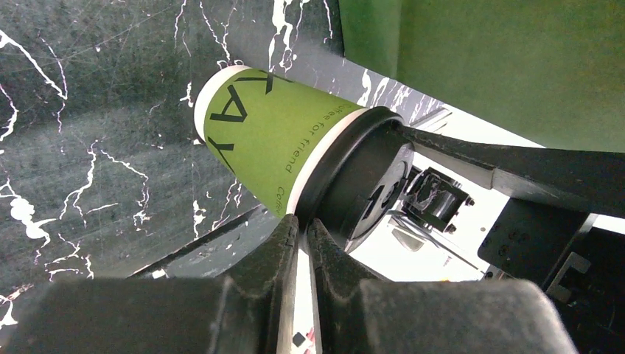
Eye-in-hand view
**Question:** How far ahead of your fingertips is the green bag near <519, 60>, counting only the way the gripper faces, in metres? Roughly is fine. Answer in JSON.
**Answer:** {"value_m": 0.08}

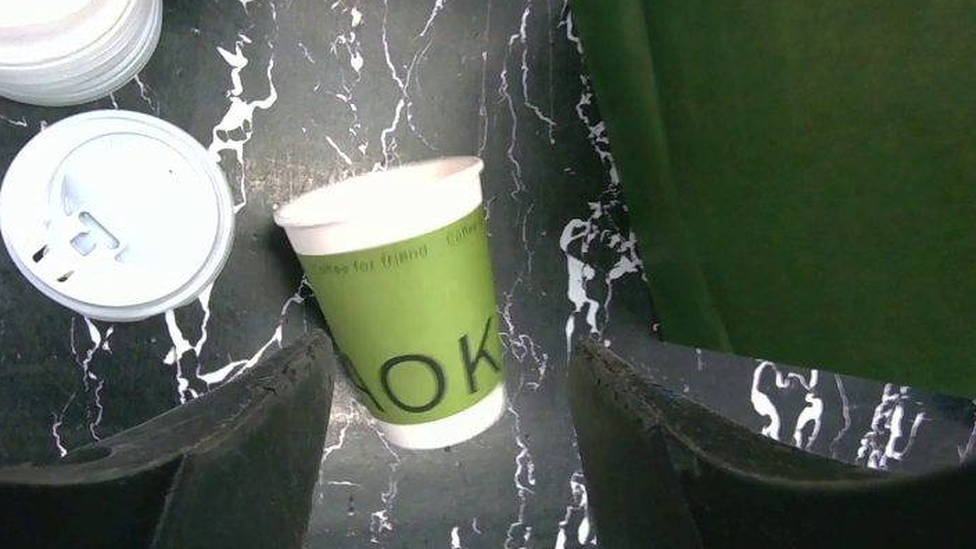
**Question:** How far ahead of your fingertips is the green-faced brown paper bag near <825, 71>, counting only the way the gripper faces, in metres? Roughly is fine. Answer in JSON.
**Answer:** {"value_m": 0.10}

